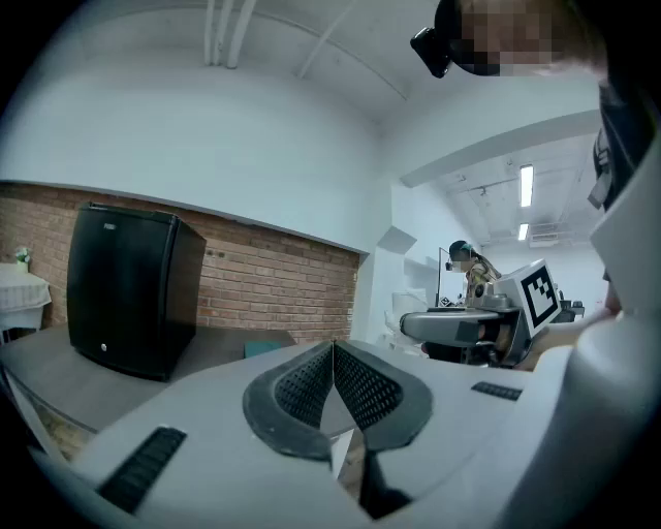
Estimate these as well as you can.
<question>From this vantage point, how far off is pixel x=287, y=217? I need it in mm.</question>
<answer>935 mm</answer>
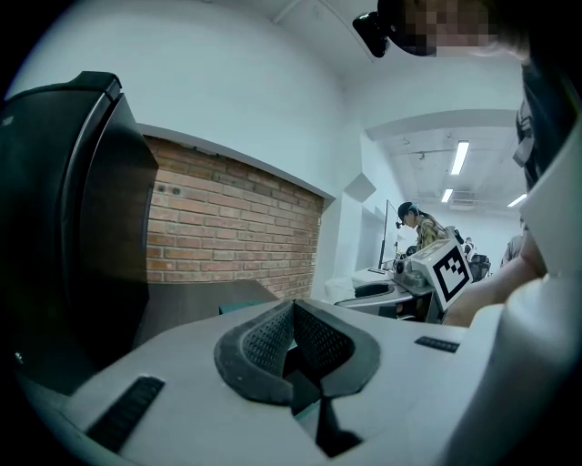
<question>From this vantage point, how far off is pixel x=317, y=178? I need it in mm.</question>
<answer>951 mm</answer>
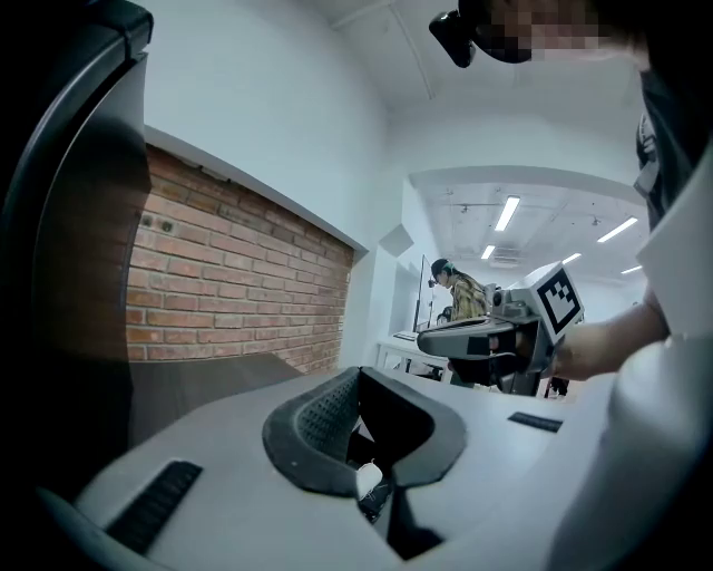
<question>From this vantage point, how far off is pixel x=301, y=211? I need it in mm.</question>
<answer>703 mm</answer>
